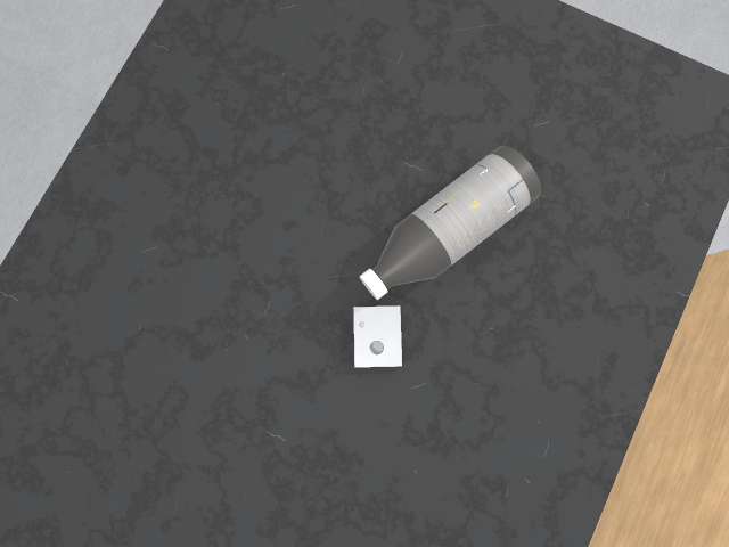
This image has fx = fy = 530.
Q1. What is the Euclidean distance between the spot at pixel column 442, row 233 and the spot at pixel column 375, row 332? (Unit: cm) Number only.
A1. 12.3

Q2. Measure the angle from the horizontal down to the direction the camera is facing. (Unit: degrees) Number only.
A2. 81

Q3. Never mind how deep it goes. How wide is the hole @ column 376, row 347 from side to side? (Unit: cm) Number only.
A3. 1.4

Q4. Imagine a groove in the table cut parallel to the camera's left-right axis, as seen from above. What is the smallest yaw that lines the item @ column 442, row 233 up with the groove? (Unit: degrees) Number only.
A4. 38

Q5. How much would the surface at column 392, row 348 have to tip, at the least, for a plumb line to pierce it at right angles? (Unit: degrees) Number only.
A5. 0

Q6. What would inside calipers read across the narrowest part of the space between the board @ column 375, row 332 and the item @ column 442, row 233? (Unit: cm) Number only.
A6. 1.3

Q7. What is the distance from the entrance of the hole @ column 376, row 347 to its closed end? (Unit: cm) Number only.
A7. 1.0

